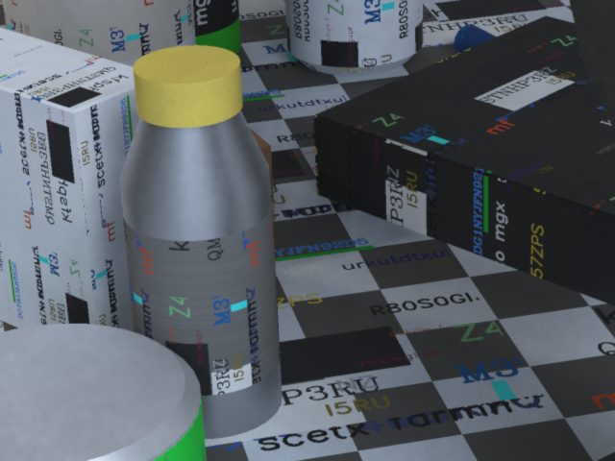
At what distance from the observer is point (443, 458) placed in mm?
525

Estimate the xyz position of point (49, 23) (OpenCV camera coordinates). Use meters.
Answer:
(-0.100, -0.080, 0.708)

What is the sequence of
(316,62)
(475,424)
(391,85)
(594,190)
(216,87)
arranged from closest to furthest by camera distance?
(216,87) < (475,424) < (594,190) < (391,85) < (316,62)

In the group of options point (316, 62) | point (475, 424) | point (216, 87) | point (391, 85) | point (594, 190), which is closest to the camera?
point (216, 87)

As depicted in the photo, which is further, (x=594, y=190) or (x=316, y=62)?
(x=316, y=62)

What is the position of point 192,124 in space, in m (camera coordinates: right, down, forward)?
(-0.032, -0.029, 0.502)

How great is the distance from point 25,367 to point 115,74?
0.345 ft

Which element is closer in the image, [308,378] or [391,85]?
[308,378]

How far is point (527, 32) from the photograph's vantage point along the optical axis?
74.6 cm

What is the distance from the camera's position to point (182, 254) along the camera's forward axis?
1.682ft

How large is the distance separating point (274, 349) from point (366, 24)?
0.896 ft

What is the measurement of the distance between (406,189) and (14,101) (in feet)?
0.521

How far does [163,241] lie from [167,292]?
0.64 inches

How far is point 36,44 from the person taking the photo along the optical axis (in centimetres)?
59.5

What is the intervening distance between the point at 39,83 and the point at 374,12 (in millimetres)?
249

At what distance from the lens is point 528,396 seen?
554 mm

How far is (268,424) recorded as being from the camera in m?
0.545

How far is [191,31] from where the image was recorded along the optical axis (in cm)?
73.8

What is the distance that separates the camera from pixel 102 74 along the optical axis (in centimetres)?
56.8

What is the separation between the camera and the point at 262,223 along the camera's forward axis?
52.1 cm

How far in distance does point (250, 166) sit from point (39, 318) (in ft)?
0.381

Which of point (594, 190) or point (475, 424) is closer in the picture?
point (475, 424)

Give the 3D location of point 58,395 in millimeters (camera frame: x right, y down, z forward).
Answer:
(-68, 45, 497)
